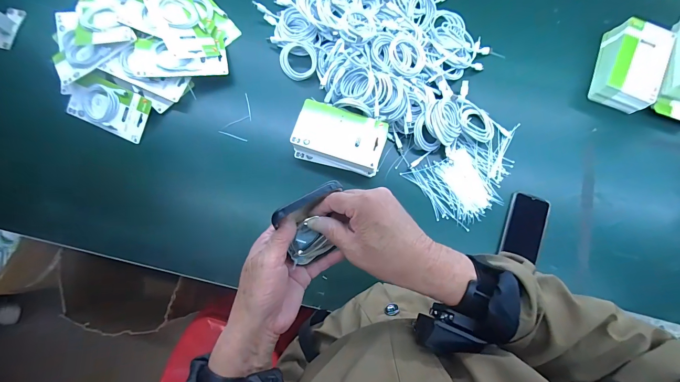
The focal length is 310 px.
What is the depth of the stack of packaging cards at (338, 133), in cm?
65.3
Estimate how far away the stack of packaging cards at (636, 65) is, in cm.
68.3
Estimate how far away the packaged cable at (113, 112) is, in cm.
66.1
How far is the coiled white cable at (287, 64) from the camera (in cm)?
70.1
